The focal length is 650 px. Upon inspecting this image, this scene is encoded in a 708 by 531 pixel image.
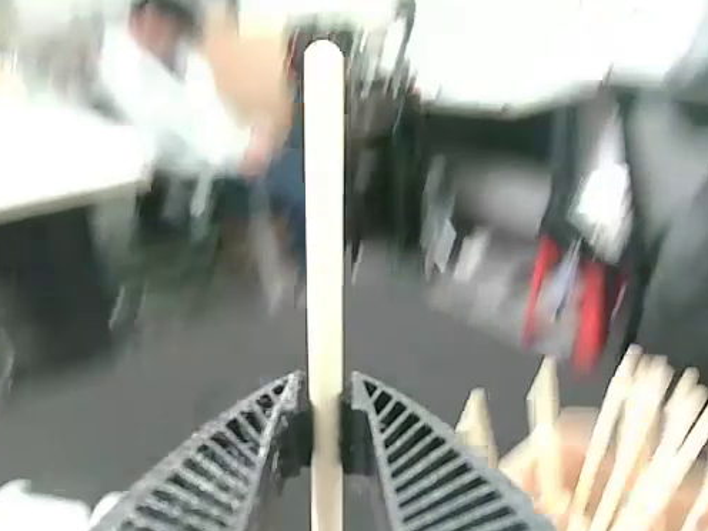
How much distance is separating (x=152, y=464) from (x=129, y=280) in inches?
70.07

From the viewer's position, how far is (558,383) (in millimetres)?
553

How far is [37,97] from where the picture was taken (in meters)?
1.880

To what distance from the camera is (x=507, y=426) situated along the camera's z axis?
51.1 centimetres

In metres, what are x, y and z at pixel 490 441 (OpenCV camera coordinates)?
(0.105, 0.136, 0.495)

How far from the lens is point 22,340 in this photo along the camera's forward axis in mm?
1652

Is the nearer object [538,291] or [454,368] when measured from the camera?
[454,368]

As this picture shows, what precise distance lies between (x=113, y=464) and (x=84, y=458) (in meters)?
0.027

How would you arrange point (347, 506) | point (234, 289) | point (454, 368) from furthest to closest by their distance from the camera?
point (234, 289), point (454, 368), point (347, 506)

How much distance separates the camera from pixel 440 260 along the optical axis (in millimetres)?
2437

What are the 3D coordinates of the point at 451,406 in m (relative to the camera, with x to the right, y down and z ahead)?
(0.082, 0.118, 0.541)

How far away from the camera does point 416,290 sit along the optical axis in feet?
2.413

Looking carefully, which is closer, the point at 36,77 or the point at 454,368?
the point at 454,368

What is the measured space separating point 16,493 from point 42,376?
51.83 inches

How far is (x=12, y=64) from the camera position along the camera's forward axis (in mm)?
2053

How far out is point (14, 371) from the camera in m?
1.684

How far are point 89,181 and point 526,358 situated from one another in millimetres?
955

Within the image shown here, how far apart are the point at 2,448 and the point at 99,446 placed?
0.276ft

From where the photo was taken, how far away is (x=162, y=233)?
213.3cm

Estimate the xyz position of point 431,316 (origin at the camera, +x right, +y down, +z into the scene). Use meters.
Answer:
(0.082, 0.054, 0.681)

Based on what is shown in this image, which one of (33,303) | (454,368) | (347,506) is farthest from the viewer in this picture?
(33,303)

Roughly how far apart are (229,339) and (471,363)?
0.255m

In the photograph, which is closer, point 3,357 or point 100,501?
point 100,501
